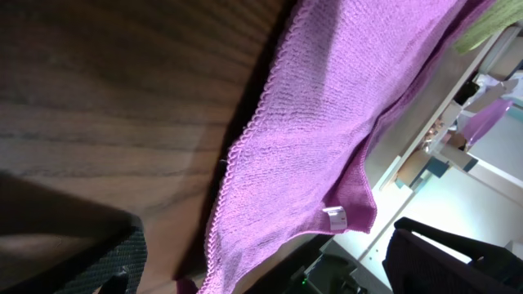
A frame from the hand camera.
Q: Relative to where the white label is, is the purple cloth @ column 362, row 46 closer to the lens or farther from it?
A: closer
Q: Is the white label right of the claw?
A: yep
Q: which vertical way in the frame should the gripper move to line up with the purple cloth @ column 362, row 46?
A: up
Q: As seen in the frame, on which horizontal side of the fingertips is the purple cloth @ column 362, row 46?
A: right
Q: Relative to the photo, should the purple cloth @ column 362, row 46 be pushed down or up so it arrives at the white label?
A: down
